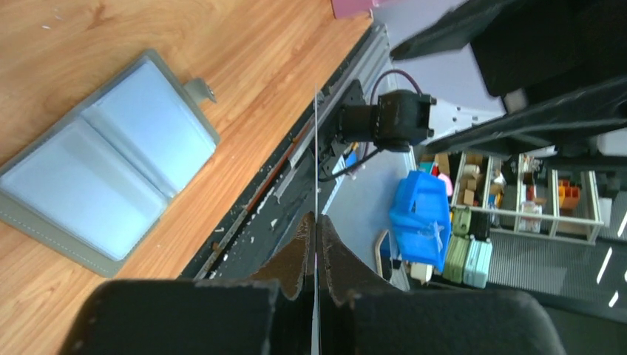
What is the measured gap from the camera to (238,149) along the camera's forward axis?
0.357 metres

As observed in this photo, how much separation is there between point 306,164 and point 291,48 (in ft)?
0.532

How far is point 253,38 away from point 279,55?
1.84 inches

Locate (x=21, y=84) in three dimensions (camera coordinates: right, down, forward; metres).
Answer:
(-0.185, -0.060, 0.197)

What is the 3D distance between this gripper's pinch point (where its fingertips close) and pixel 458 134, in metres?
0.076

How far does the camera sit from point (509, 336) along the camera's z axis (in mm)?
30

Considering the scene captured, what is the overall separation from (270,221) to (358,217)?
27.2 cm

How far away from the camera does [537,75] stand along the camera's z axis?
0.571ft

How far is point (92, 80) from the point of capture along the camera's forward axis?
229mm

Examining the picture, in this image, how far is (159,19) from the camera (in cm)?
26.8

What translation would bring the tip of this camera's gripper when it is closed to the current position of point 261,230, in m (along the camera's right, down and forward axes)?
(-0.071, 0.045, 0.251)

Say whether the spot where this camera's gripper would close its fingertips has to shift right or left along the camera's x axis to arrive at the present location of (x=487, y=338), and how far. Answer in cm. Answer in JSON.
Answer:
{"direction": "right", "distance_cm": 1.7}

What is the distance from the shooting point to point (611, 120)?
14.1 cm

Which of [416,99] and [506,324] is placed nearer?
[506,324]

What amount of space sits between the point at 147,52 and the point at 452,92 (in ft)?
2.261

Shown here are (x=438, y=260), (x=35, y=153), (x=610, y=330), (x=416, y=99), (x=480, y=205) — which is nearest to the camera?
(x=35, y=153)

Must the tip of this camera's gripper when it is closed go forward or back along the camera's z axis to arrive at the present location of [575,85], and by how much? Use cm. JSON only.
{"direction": "forward", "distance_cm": 1.9}

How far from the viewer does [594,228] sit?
3.825 metres

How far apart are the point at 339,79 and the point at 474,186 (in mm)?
4558

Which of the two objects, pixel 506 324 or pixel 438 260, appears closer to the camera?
pixel 506 324

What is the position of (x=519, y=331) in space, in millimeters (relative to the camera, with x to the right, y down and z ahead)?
(19, 15, 31)

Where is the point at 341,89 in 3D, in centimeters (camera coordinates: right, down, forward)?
(3.9, -15.6, 54.8)

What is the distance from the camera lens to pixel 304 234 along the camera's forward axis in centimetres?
11.1

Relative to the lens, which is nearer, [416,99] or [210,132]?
[210,132]

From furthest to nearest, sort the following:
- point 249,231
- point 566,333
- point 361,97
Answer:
point 566,333, point 361,97, point 249,231

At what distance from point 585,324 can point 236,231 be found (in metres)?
4.519

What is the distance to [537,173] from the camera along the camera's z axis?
172.52 inches
